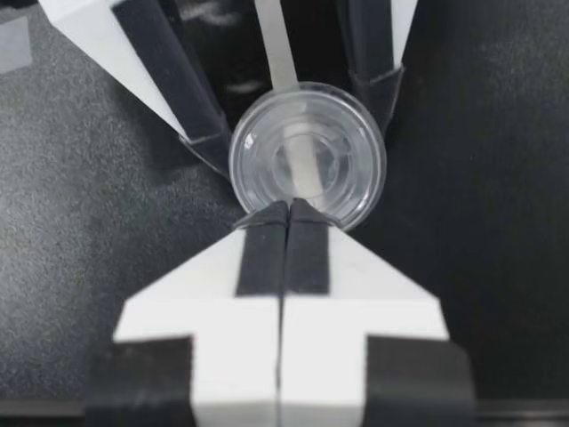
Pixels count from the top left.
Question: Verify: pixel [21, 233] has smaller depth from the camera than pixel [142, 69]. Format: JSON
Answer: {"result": false}

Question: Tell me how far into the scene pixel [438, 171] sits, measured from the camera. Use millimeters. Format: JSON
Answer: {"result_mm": 191}

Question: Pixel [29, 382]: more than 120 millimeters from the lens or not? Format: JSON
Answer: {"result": true}

